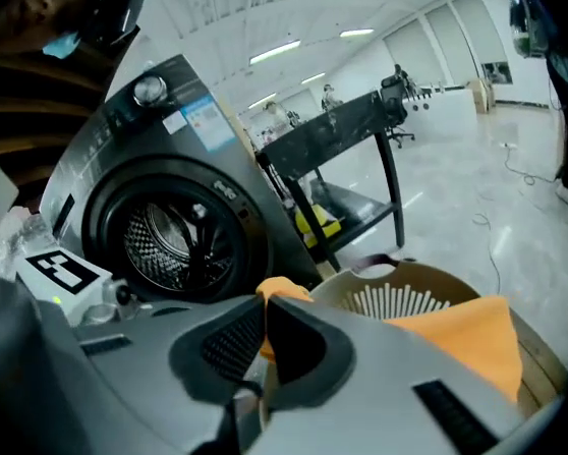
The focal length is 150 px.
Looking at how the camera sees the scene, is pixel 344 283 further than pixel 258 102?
No

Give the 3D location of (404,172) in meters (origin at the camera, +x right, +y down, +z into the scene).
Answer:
(1.329, -0.578, 1.405)

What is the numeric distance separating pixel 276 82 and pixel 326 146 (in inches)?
211.06

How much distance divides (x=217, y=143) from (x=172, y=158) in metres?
0.093

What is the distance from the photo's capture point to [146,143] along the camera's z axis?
7.80 inches

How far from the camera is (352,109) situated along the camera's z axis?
425mm

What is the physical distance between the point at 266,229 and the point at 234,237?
0.251ft

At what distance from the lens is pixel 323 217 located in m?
0.773

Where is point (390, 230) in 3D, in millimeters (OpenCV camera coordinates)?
(753, 28, 986)

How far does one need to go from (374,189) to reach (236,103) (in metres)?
4.625

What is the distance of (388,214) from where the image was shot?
2.270 feet

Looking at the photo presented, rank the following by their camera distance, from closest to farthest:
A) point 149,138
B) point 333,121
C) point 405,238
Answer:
point 149,138 → point 333,121 → point 405,238

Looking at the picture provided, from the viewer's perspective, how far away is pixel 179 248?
0.705 metres

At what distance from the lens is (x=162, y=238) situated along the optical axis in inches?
25.28

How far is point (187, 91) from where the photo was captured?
0.659 feet

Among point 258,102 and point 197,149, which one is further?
point 258,102

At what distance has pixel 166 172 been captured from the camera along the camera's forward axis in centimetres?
24.2

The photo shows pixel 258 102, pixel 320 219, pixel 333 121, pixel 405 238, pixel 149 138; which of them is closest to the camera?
pixel 149 138

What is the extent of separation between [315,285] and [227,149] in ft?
1.557

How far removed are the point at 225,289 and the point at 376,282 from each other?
1.194ft

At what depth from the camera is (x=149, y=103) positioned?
17.2 centimetres

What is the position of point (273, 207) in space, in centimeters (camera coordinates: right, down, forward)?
(-2.4, -4.7, 35.1)
